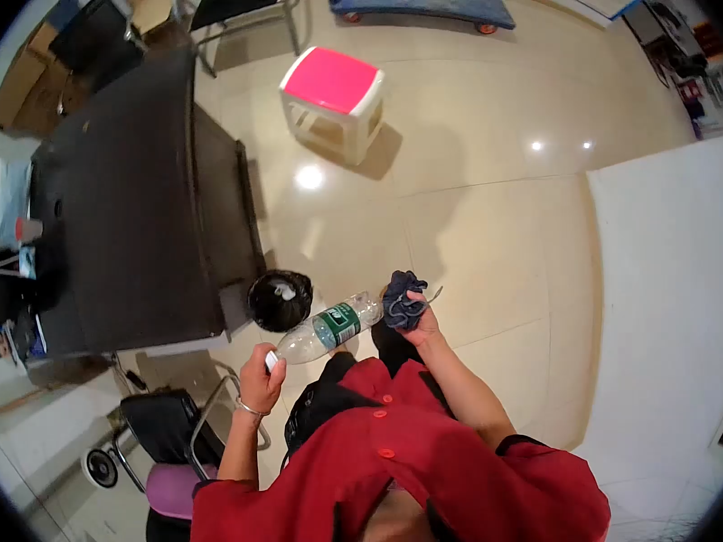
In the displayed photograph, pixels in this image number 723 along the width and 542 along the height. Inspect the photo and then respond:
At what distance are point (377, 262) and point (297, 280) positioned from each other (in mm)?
409

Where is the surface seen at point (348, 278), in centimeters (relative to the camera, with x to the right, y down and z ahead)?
(-6.3, 3.3, 131.5)

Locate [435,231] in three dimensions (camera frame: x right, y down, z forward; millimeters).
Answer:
(353, -190, 1292)

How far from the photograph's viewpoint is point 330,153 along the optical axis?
46.85 inches

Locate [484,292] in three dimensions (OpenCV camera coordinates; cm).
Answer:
(61.3, 11.2, 129.2)

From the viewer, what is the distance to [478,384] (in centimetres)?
41.5

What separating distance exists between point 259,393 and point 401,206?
3.584ft

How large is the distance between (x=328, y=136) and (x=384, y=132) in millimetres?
265

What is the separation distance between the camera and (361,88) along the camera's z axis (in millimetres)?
776

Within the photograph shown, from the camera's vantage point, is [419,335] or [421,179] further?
[421,179]

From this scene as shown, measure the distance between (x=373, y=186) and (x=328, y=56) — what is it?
638mm

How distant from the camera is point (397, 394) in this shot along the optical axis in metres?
0.504

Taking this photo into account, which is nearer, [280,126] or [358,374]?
[358,374]

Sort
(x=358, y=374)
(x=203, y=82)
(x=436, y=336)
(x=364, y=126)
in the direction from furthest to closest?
1. (x=203, y=82)
2. (x=364, y=126)
3. (x=358, y=374)
4. (x=436, y=336)

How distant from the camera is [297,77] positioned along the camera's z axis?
0.769 m

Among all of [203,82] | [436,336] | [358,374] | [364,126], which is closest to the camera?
[436,336]

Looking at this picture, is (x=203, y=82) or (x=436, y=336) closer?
(x=436, y=336)

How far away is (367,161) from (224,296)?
855mm

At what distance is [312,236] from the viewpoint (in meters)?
1.299

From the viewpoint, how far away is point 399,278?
1.604ft

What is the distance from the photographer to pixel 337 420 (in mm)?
369

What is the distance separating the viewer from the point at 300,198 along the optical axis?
1.252 meters

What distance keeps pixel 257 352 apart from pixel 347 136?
0.889 m
